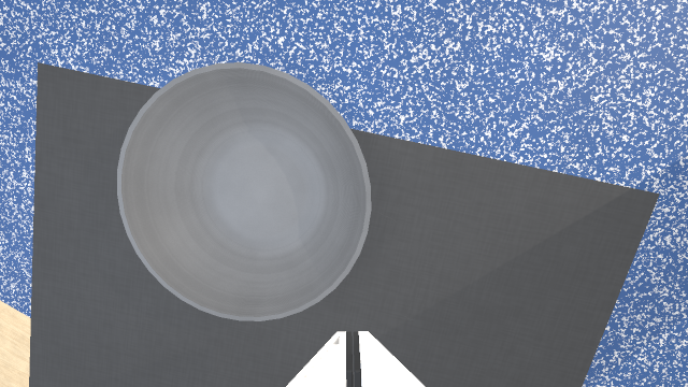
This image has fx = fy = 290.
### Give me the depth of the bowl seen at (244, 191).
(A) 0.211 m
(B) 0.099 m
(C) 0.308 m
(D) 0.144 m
(A) 0.211 m

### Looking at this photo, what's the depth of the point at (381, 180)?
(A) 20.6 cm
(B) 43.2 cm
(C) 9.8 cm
(A) 20.6 cm

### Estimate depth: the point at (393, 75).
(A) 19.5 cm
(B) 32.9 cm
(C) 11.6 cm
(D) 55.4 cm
(A) 19.5 cm

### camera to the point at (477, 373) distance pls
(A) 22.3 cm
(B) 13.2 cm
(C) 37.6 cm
(A) 22.3 cm

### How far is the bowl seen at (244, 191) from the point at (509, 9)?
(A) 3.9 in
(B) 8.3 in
(B) 8.3 in

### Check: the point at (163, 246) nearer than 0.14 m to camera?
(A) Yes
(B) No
(B) No

